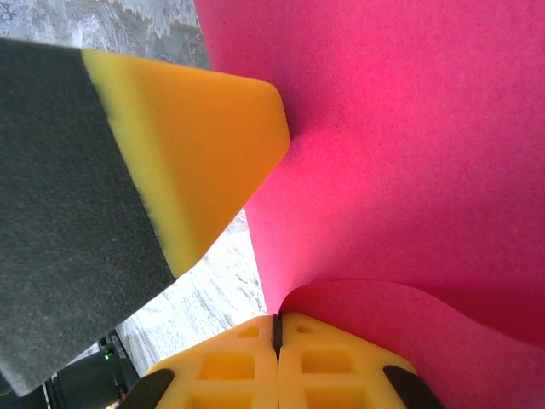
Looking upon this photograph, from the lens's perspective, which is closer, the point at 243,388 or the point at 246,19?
the point at 243,388

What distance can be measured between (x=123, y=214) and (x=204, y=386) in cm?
3.4

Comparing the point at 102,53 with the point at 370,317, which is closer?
the point at 102,53

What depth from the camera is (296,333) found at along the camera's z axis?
7.8 cm

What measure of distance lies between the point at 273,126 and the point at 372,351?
0.051m

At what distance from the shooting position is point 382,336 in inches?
2.74

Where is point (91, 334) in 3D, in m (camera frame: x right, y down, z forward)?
(-0.030, 0.021, 0.053)

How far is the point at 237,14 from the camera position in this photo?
0.277 feet

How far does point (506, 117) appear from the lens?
4.5 cm

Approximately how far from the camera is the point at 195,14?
10.1 centimetres

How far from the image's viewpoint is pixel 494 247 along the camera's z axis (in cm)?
4.9

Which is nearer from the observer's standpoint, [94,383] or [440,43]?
[440,43]

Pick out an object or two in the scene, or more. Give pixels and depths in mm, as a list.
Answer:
- sheet (409,170): 57 mm

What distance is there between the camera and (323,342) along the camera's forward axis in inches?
2.86

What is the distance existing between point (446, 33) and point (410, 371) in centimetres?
5.9

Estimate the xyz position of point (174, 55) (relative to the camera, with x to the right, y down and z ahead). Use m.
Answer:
(-0.035, -0.053, 0.118)

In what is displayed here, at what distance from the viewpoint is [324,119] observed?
70mm

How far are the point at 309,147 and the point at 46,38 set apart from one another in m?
0.379
